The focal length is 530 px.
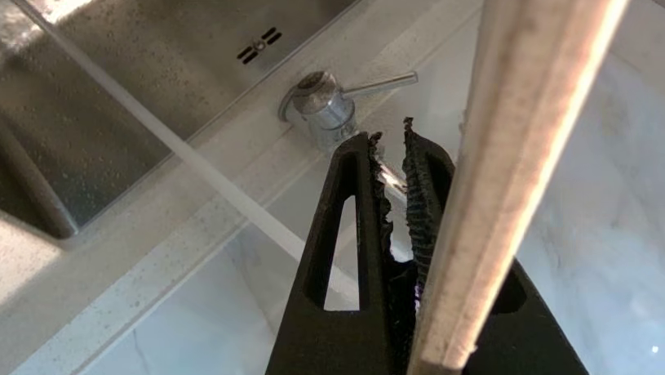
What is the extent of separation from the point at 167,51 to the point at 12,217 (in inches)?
8.48

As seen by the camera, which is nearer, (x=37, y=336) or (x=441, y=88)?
(x=37, y=336)

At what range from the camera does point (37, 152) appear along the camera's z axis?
479 millimetres

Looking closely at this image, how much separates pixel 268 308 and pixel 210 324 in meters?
0.059

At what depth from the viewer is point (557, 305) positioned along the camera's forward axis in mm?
550

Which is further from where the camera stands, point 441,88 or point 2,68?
point 441,88

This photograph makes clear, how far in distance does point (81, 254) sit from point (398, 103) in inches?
14.59

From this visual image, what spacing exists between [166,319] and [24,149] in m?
0.210

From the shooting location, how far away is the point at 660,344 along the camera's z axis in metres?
0.535

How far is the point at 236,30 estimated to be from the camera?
0.526 metres

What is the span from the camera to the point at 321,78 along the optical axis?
0.481 metres

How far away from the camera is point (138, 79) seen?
0.505m

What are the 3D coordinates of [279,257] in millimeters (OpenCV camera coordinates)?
(-57, 74, 556)

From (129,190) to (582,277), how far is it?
18.64 inches

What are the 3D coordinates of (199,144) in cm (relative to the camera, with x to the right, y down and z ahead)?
(-12.5, -4.1, 49.0)

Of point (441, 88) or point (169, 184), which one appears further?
point (441, 88)

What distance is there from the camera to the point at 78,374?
0.514m

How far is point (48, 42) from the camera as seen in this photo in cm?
50.8

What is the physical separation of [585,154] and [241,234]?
16.06 inches

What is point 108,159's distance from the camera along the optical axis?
48.4 cm

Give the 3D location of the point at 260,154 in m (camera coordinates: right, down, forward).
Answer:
(-0.080, -0.037, 0.576)
